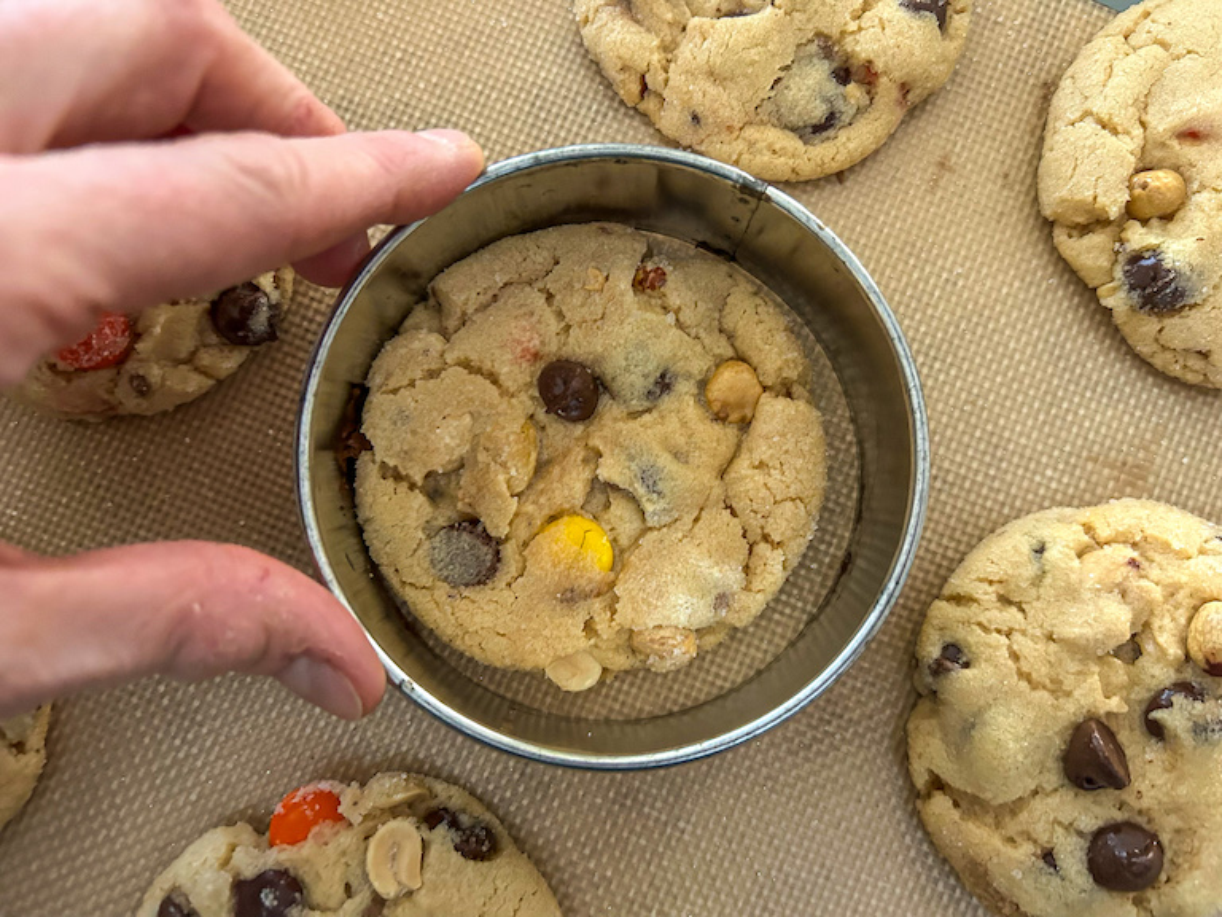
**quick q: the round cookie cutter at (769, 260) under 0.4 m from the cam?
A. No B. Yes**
B.

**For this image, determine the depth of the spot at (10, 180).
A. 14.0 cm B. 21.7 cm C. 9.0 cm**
A.

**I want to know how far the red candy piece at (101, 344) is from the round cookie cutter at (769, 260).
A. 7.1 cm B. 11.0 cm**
B.

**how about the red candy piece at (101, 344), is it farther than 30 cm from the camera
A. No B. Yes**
A.

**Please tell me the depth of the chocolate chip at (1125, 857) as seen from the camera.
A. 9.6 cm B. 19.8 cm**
B.

